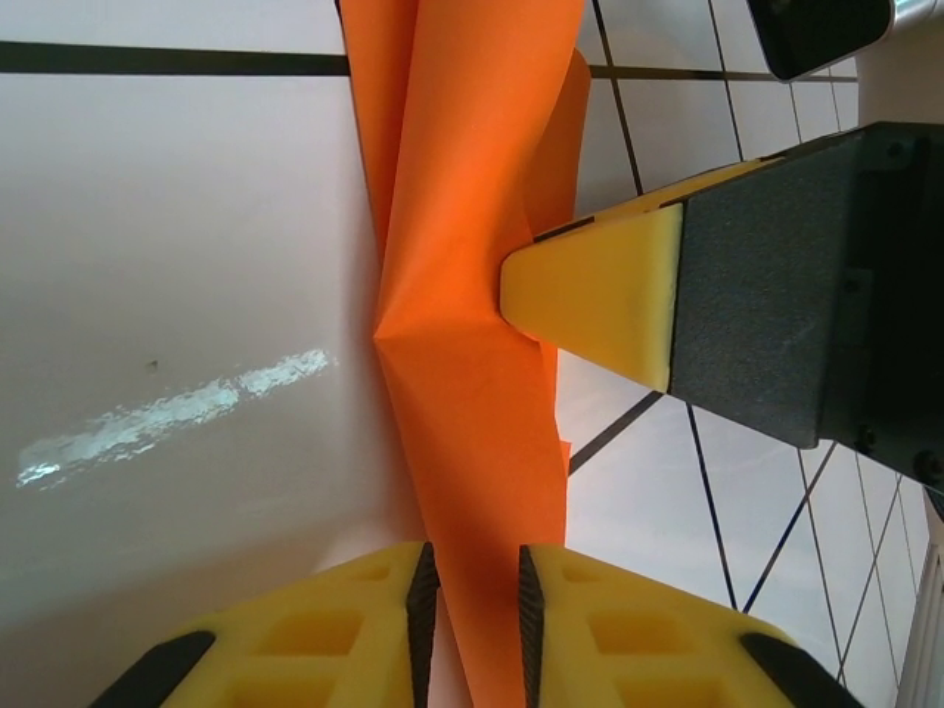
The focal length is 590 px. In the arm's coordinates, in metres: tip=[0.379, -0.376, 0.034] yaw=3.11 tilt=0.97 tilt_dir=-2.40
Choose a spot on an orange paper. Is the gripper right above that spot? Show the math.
Orange paper: pixel (469, 89)
Spot straight below the gripper: (390, 552)
Gap right in the picture ≈ -0.001 m
Gap up in the picture ≈ 0.084 m
Picture right, in the arm's axes = (cos(yaw), sin(yaw)) = (cos(3.11), sin(3.11)) = (-1.000, 0.032)
Picture up, in the arm's axes = (-sin(yaw), cos(yaw)) = (-0.032, -1.000)
Move = gap right · picture right + gap up · picture up = -0.001 · (-1.000, 0.032) + 0.084 · (-0.032, -1.000) = (-0.002, -0.084) m
Goal = tip + move = (0.379, -0.376) + (-0.002, -0.084) = (0.377, -0.460) m
Length of the move = √((-0.002)² + (-0.084)²) = 0.084 m
Lined up (within 0.02 m)? 0.084 ≥ 0.02, so no
